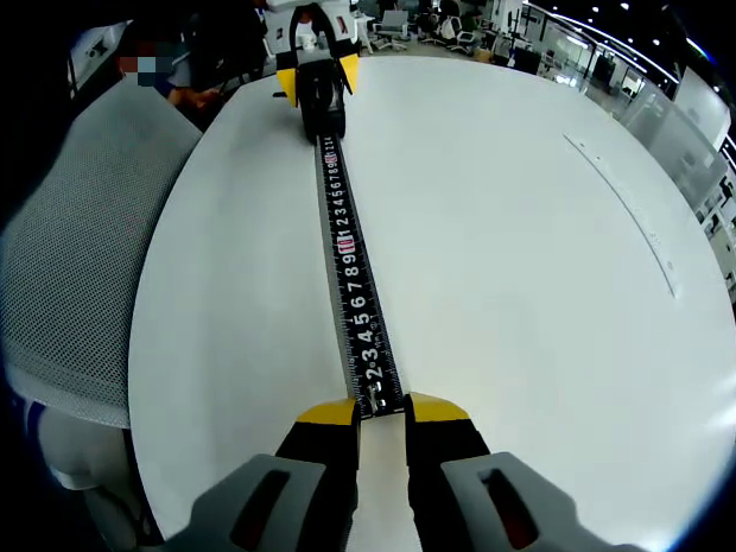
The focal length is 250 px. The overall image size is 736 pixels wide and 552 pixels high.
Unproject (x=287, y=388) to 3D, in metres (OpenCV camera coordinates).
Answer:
(-0.047, 0.065, 0.130)

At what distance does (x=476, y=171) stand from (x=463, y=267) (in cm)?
11.3

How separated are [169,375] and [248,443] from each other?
0.269 ft

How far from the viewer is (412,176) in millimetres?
207

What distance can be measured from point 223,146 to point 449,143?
0.939ft

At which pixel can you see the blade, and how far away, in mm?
(349, 262), 152 mm

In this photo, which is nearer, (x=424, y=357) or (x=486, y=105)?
(x=424, y=357)

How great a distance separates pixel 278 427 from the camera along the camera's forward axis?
0.389 feet

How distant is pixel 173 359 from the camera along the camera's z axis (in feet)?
0.452

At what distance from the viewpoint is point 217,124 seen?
1.048ft

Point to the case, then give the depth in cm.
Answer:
(321, 108), 20.1 cm

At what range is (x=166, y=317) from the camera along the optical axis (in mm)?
154

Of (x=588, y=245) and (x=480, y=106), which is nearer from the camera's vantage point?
(x=588, y=245)

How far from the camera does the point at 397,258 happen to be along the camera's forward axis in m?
0.167

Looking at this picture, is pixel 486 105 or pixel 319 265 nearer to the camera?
pixel 319 265

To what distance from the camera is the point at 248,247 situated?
0.179 metres

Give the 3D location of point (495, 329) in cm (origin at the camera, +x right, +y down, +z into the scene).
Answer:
(7.9, 3.3, 14.0)

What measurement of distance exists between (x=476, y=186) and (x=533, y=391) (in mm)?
170

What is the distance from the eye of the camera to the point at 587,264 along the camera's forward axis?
15.8 cm
